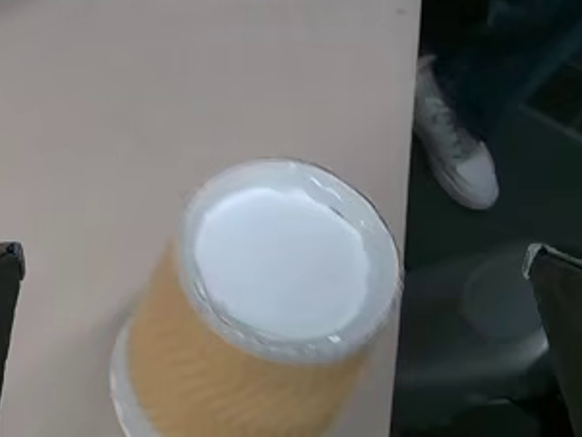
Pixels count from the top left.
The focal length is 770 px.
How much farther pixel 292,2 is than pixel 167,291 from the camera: 0.18 m.
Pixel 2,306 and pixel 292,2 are 0.29 m apart.
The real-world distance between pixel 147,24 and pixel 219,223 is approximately 0.17 m.
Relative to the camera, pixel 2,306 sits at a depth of 0.09 m.
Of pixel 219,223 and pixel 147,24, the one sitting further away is pixel 147,24.
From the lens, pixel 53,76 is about 0.30 m away.
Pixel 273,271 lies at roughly 0.18 m from the camera.
